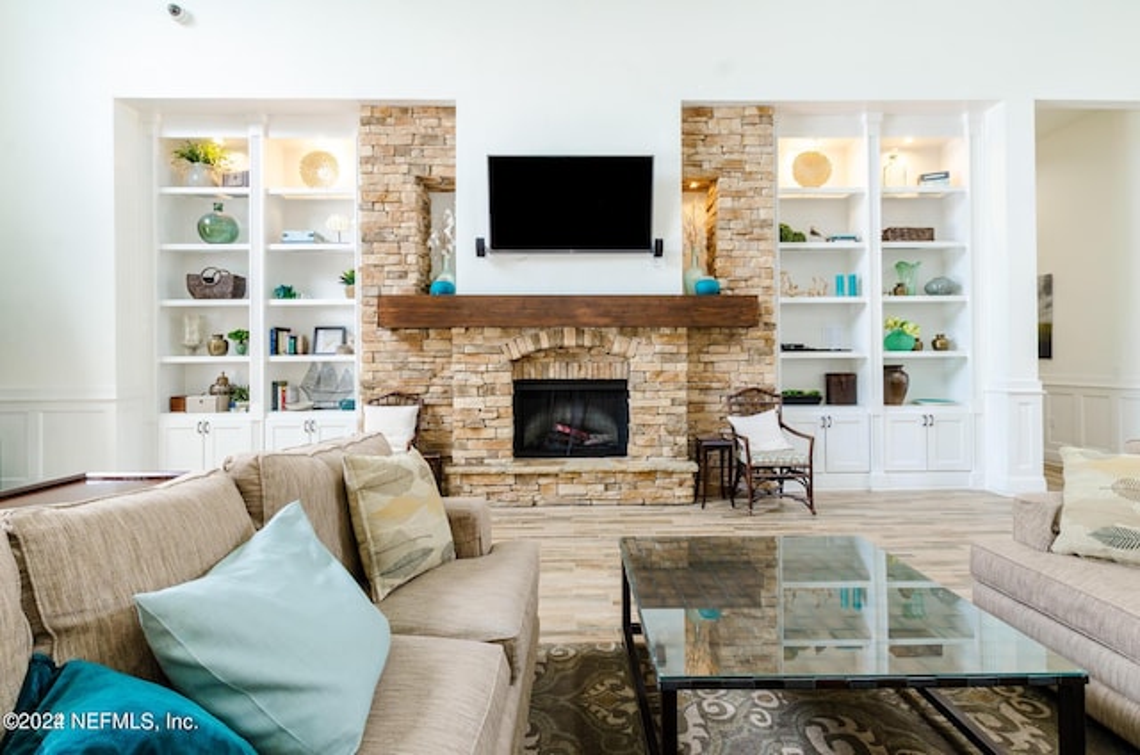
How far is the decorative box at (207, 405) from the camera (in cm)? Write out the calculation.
Edge pixels: (184, 404), (229, 404)
Actual size: about 36.6 cm
Size in pixels = 229 - 184 = 45 px
Focal length: about 620 px
Distance = focal length * actual size / size in pixels = 620 * 36.6 / 45 = 504.3 cm
